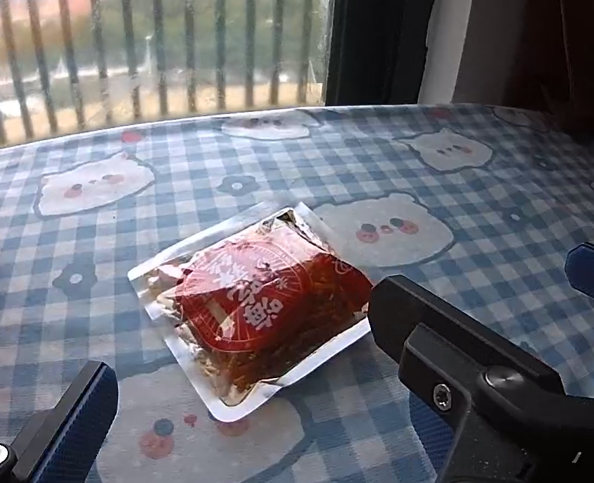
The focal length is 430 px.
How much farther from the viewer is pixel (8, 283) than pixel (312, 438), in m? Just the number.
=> 0.050
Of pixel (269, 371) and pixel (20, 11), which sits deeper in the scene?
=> pixel (20, 11)
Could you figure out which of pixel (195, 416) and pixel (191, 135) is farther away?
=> pixel (191, 135)
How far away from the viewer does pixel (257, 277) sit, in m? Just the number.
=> 0.230
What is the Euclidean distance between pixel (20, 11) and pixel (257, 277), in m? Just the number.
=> 0.533
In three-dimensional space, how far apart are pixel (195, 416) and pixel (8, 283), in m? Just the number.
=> 0.156
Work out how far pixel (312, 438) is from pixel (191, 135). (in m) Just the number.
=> 0.304
